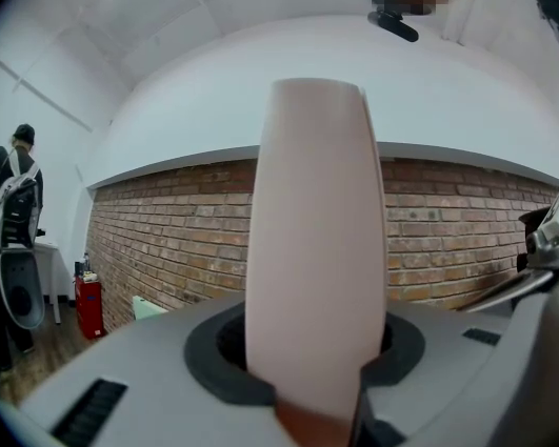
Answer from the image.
1. Can you tell me whether the point at column 200, row 170 or the point at column 385, row 133 is closer to the camera? Format: JSON
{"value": "point at column 385, row 133"}
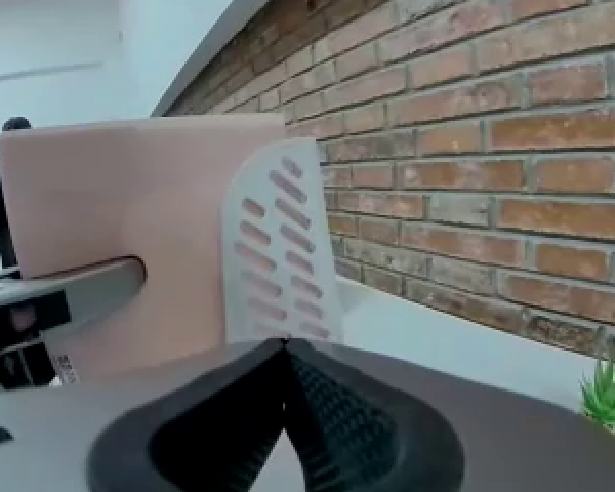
2. Can you tell me whether the point at column 380, row 312 or the point at column 329, row 285 is closer to the camera? Format: JSON
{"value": "point at column 329, row 285"}
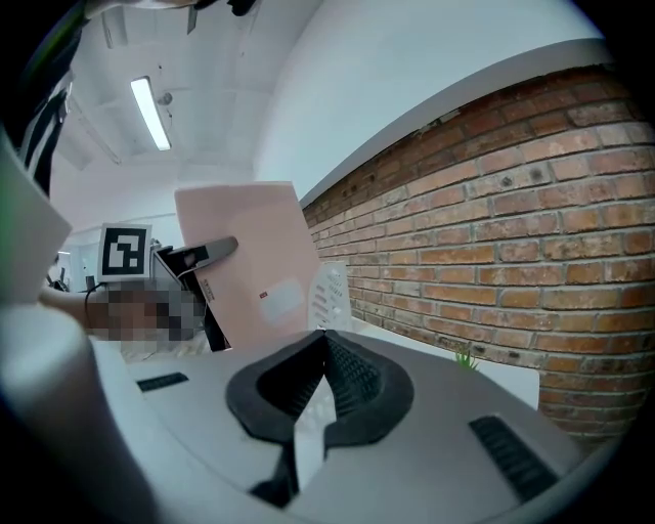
3. Can you tell me whether the point at column 275, row 308 or the point at column 298, row 261 is closer to the camera? Format: JSON
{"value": "point at column 275, row 308"}
